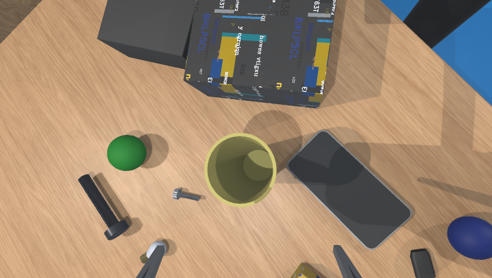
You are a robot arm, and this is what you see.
Input: Robot self-check: advance 13 cm in gripper direction; still short of the bolt at column 179, row 194? (Y/N)
Output: Y
Input: I need to point straight at the box at column 261, row 50. How much left/right, how much up/down in cm? Use signs: + is right and down.
Output: 1.3, -9.1
Input: need to line the fingers up with the phone at column 348, row 190, which way, left or right?
Output: right
Input: wrist camera vertical offset from the gripper axis to the plug at column 422, row 263
Give it in cm. Positive means down.
Output: 13.4
Input: How far do I shift left or right to line up with the bolt at column 179, row 194 in cm? Use signs: + is right.
Output: -9.2
Input: whats the distance to the bulb at column 152, row 248 from the gripper fingers
Give it in cm.
Output: 26.1
Input: lateral delta fingertips to the plug at column 422, row 263
Give it in cm. Positive means right.
Output: 19.4
Input: Please check if the fingers are aligned to the cup at column 240, row 169 within 2.6 cm. (Y/N)
Output: N
